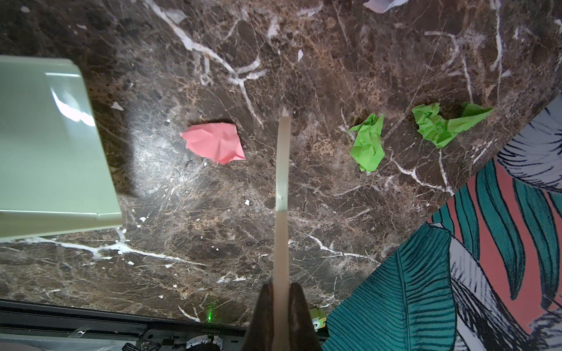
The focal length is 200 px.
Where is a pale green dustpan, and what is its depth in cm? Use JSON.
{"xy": [57, 190], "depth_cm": 18.2}
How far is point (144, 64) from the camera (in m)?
0.157
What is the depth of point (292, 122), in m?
0.211
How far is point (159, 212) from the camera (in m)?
0.220
